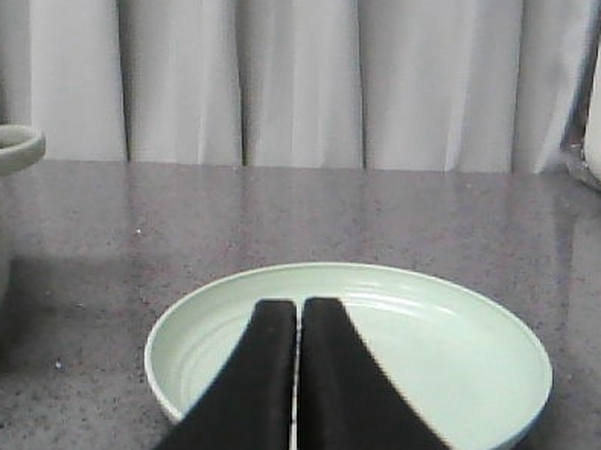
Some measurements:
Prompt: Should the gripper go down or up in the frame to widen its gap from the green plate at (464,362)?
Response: up

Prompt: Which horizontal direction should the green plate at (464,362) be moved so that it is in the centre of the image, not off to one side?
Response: left

